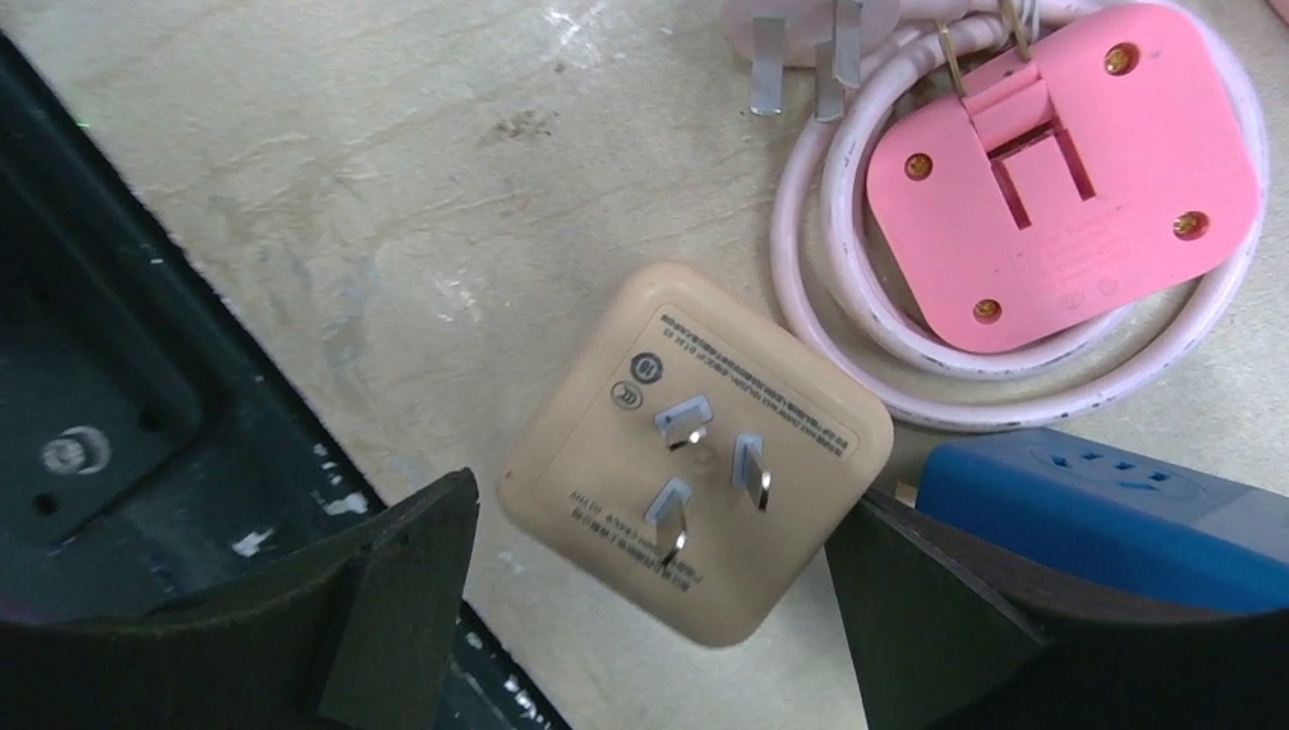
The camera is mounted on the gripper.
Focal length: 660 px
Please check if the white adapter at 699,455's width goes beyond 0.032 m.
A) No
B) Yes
B
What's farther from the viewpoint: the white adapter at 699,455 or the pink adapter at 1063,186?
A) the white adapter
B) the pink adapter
B
